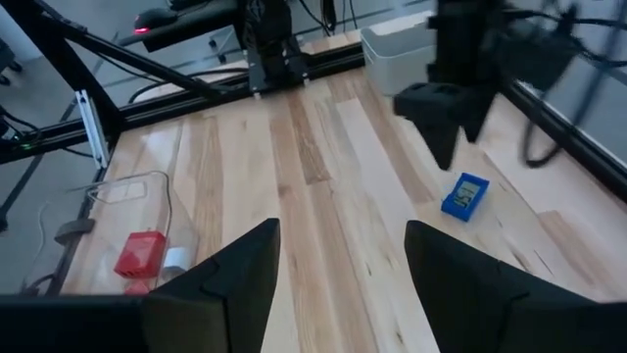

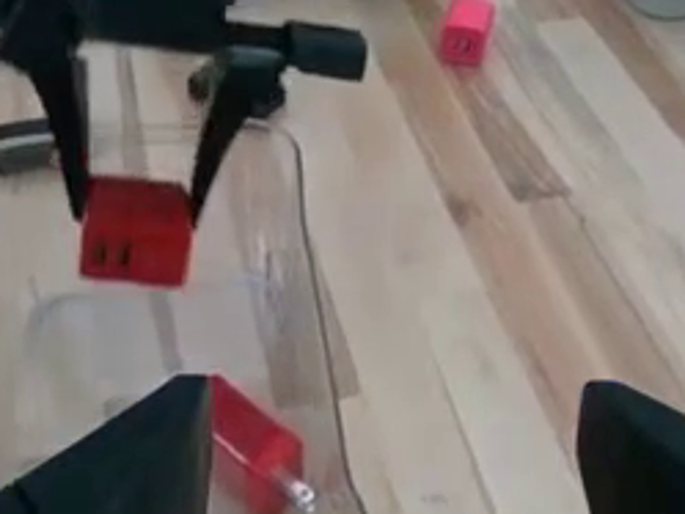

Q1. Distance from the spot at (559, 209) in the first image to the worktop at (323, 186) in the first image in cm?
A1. 29.7

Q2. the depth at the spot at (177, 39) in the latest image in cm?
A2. 35.7

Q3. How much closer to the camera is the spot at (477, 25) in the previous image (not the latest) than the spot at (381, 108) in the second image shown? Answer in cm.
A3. 37.1

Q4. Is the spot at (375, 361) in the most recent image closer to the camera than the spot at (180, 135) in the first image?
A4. yep

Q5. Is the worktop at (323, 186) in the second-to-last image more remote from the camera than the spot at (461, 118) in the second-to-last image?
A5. yep

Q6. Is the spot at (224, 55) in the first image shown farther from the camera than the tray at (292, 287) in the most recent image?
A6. yep

